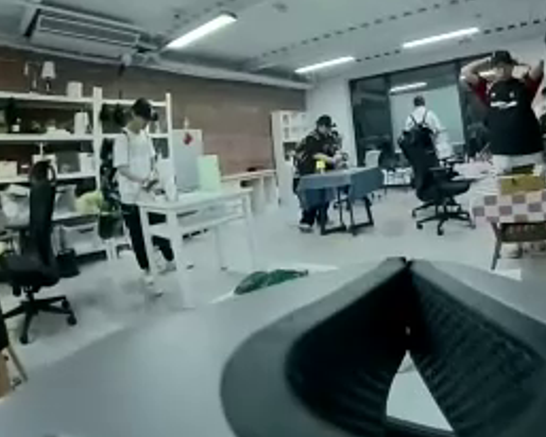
**Checking: how far is point <355, 26> from my camera right now? A rough figure will do. Spell it out.**
three hundred eighty-three centimetres

**Give the depth of point <128, 255> relative to the camera. A rough figure will do. Spell it out.**
four hundred fourteen centimetres

**Compute the depth of point <538, 35> in camera coordinates. A rough figure will do. Spell it out.**
two hundred eighty-six centimetres

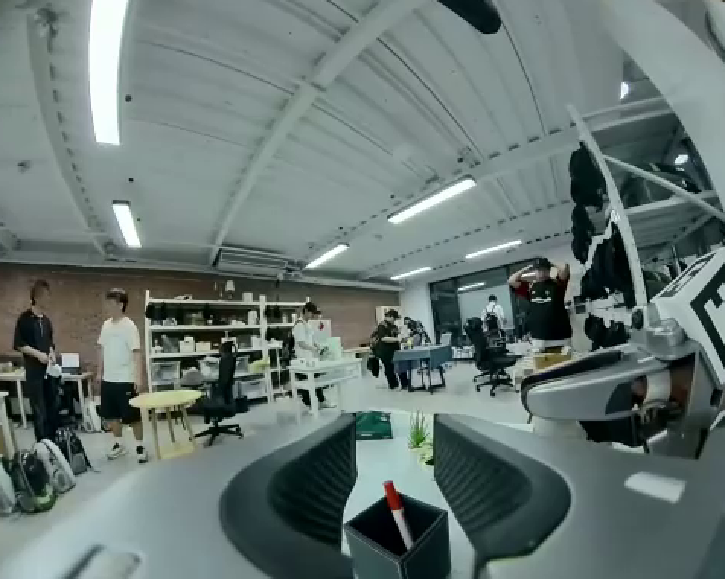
**Checking: how far is point <338, 290> from my camera right now? A rough figure will do. Spell it out.**
five hundred thirty centimetres

**Give the depth of point <472, 396> relative to the camera. A rough figure will do. Spell it out.**
two hundred seventy-six centimetres

**Compute the depth of point <340, 183> in camera coordinates. A rough figure will do. Spell it out.**
two hundred sixty-three centimetres

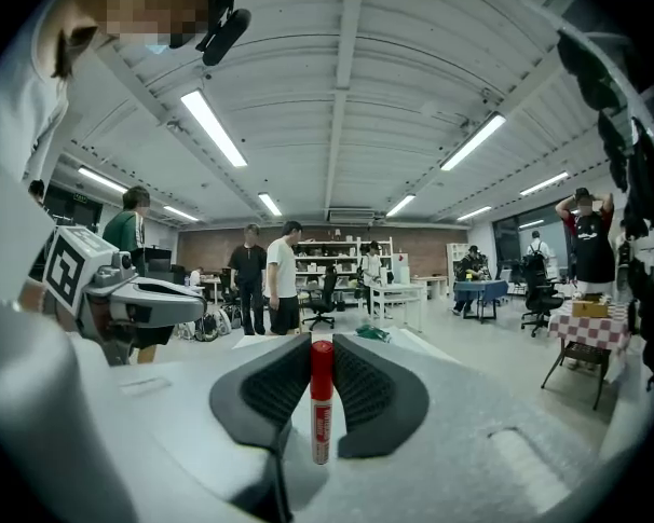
**Checking: how far is point <313, 198> from my camera right now? A rough figure will do. Spell it out.**
three hundred eighty-one centimetres

**Give the depth of point <311, 154> relative to the camera. A rough figure will do. Spell it out.**
two hundred twenty-four centimetres

**Compute the depth of point <304, 326> in camera coordinates. A rough figure will do. Spell it out.**
two hundred ninety centimetres

